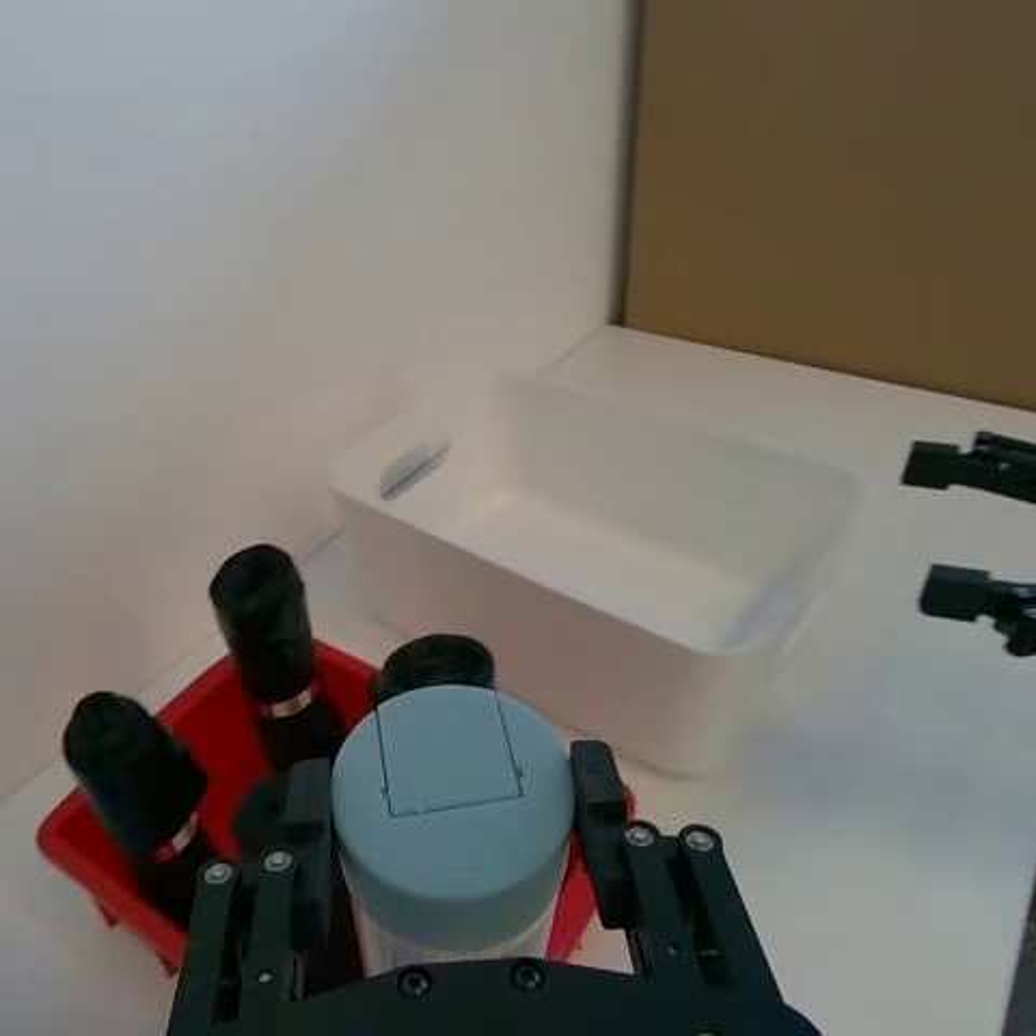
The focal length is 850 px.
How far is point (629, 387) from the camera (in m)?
0.859
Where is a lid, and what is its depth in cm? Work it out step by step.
Position in the image: (450, 778)
Edges: (335, 819), (570, 819)
Apparent size = 570 - 335 = 235 px
Real size ≈ 4.7 cm
Depth = focal length * real size / apparent size = 850 * 4.7 / 235 = 17.0 cm
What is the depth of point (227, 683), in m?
0.484
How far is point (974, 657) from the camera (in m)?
0.540
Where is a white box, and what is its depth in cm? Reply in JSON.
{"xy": [637, 562], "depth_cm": 63.2}
